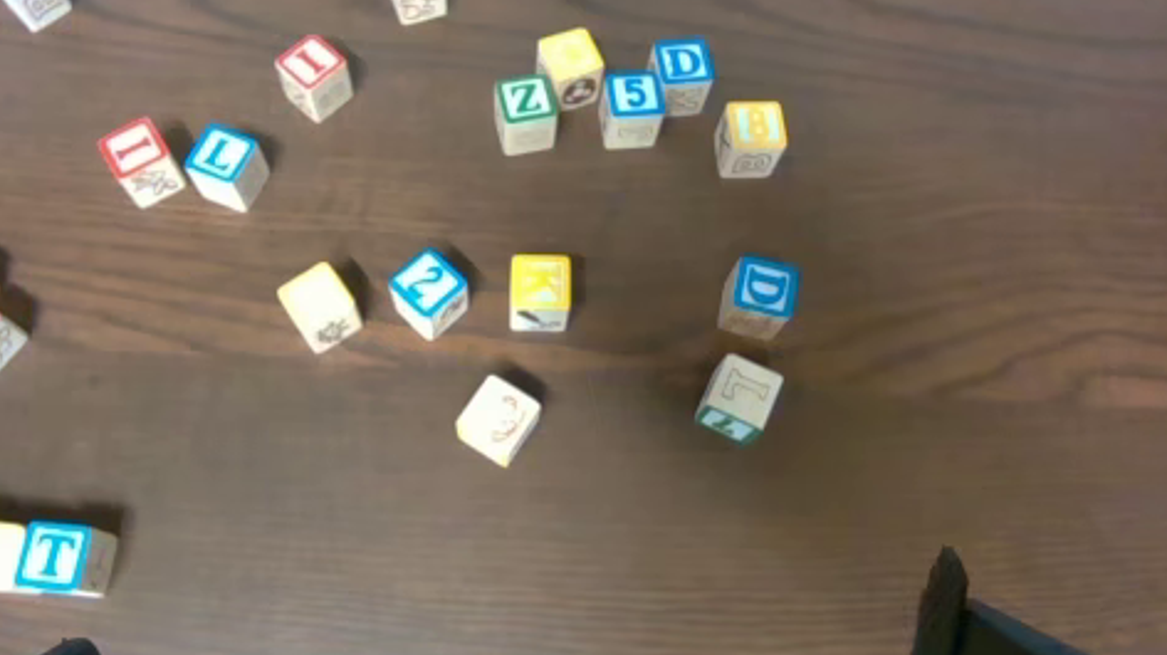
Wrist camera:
how wide would u say the pale block @ column 317, row 300 is
3.1 centimeters

